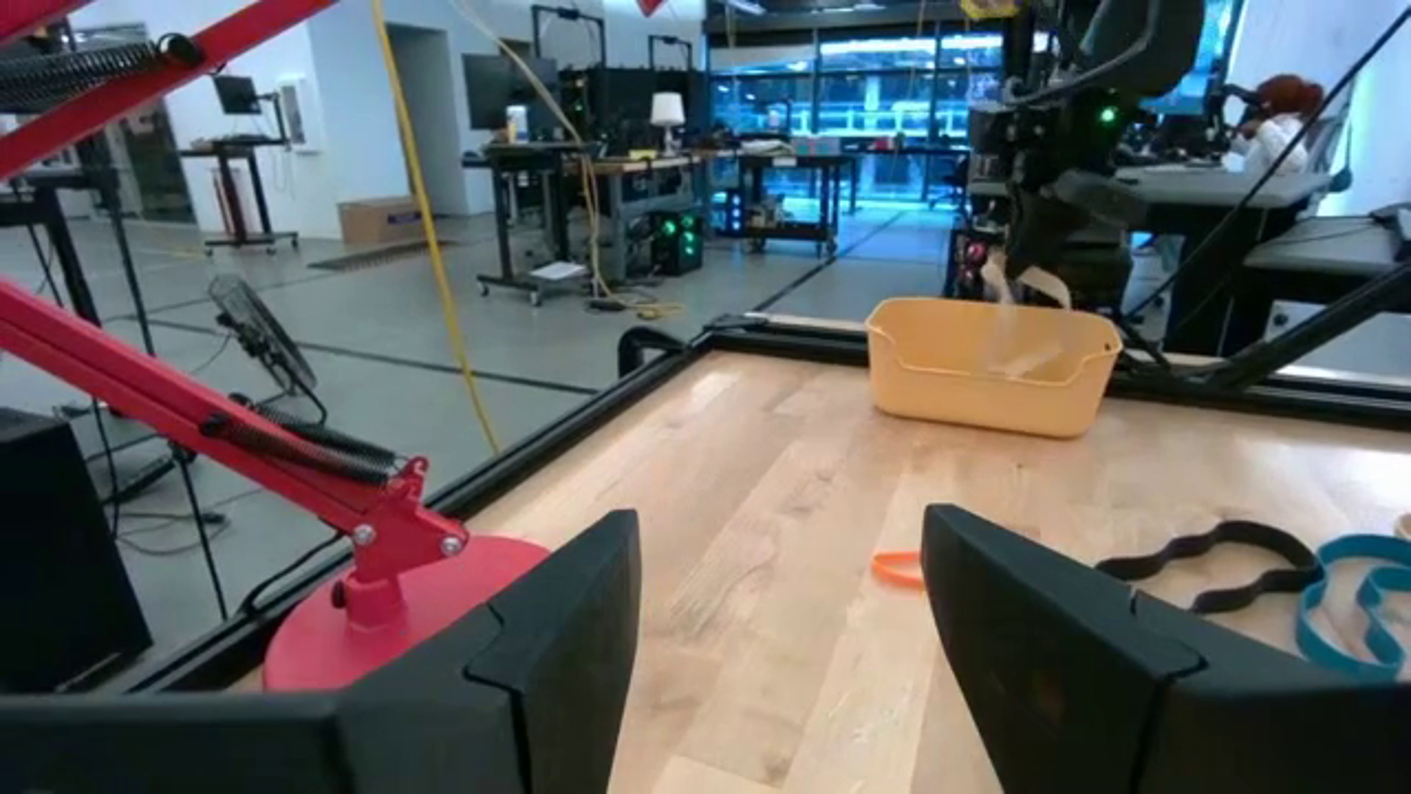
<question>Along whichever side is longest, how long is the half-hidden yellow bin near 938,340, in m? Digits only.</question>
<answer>0.184</answer>
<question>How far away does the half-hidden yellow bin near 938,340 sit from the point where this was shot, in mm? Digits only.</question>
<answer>706</answer>
